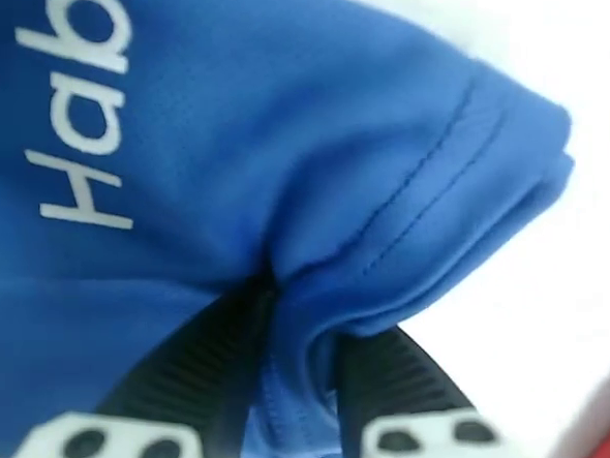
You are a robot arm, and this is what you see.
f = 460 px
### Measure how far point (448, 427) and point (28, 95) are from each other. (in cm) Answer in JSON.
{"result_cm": 9.0}

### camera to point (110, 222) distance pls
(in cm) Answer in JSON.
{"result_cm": 9.9}

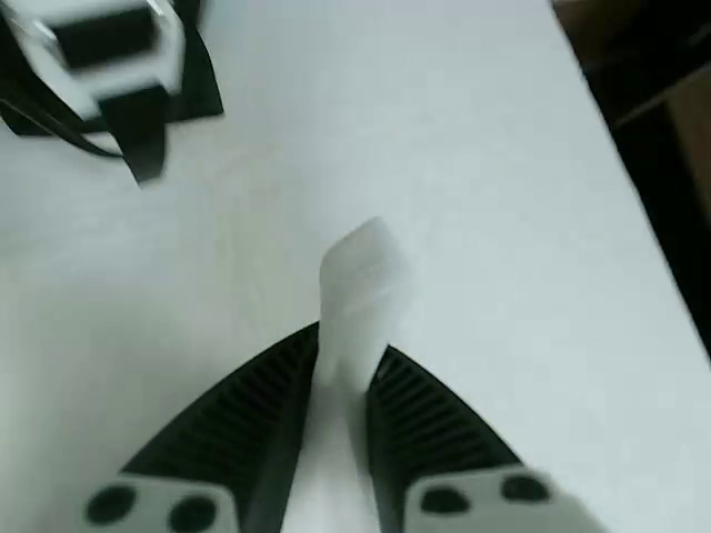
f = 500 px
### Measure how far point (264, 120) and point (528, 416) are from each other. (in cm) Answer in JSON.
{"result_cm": 24.0}

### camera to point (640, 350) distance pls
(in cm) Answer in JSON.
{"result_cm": 34.9}

